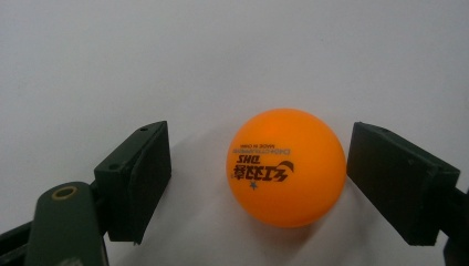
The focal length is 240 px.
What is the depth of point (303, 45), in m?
0.141
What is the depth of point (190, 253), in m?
0.089
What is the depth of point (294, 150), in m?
0.067
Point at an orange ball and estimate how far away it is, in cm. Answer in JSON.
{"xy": [285, 160], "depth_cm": 6.6}
